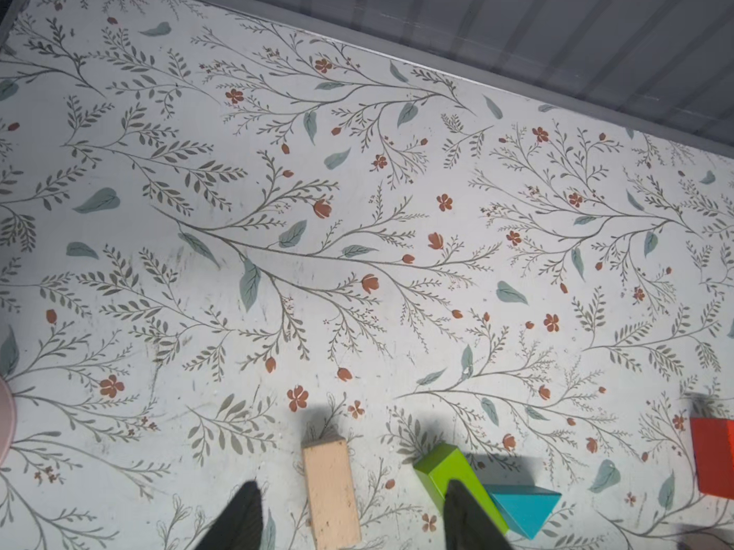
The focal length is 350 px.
How far ahead of the fingertips, in the direction they point, is the plain tan wooden block @ (x=327, y=459)? 97 mm
Tell me whether the jaws would still fall short of the green block @ (x=442, y=465) once pushed 40 mm along their axis. (yes/no) yes
Exercise: find the lateral displacement from the fingertips to the plain tan wooden block @ (x=327, y=459). left by 15 mm
Can you see if the green block @ (x=442, y=465) is left of the fingertips? (yes/no) no
